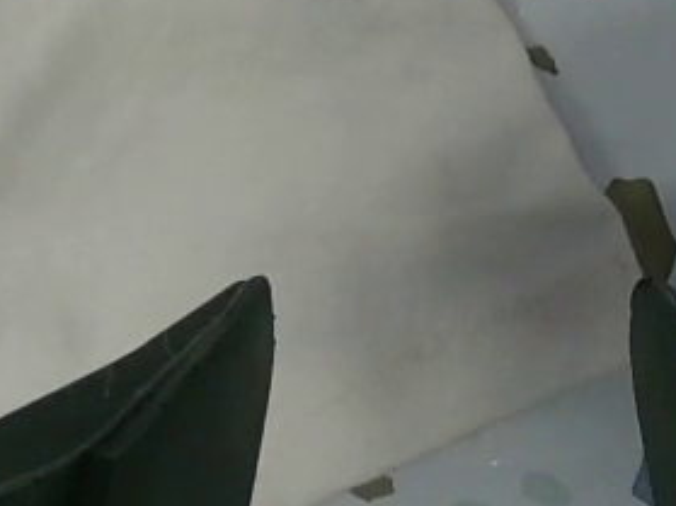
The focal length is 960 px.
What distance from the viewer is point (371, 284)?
0.185 metres

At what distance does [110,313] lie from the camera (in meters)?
0.215

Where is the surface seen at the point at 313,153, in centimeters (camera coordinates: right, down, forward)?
(-0.4, -1.9, 18.3)

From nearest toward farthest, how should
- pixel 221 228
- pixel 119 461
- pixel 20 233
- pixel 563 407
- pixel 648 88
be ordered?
pixel 119 461 → pixel 648 88 → pixel 563 407 → pixel 221 228 → pixel 20 233

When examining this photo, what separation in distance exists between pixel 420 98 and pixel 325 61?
1.9cm

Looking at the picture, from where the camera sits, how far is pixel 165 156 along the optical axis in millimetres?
197

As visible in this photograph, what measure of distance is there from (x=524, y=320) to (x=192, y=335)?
7.3 cm

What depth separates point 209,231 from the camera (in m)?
0.198

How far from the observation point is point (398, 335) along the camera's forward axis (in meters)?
0.185

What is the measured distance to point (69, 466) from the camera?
82mm

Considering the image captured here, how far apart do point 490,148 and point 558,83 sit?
0.056 feet

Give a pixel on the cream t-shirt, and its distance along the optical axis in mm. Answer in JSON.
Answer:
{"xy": [149, 35], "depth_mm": 191}

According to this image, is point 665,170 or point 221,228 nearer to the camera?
point 665,170

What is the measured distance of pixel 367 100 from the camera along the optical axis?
17.5 cm

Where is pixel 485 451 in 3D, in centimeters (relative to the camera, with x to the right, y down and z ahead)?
(2.9, 3.8, 18.4)

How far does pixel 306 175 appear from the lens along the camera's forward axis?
184mm

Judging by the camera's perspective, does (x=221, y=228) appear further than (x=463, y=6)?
Yes

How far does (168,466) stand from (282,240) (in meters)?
0.094
